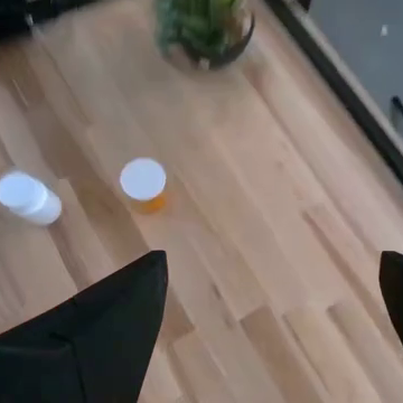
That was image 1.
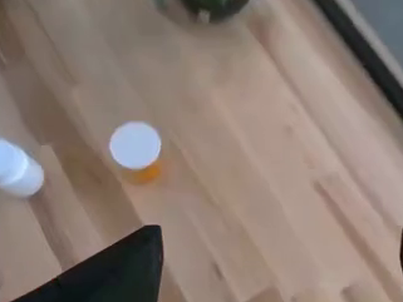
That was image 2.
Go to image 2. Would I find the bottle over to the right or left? left
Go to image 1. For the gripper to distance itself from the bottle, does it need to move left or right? right
